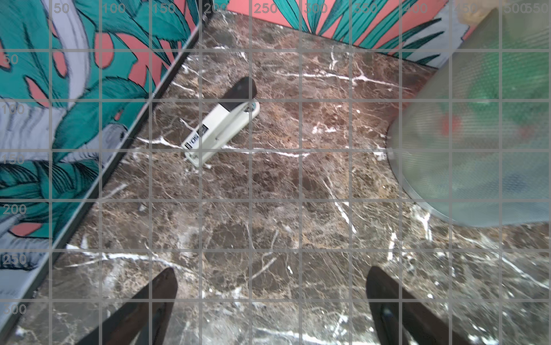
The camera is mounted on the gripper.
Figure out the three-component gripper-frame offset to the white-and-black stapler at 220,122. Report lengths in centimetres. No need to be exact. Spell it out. seven centimetres to the left, then one centimetre up, then twenty-two centimetres forward
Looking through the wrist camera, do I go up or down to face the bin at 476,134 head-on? up
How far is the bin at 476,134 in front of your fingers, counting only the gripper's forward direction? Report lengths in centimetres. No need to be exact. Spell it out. fourteen centimetres
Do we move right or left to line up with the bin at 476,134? right
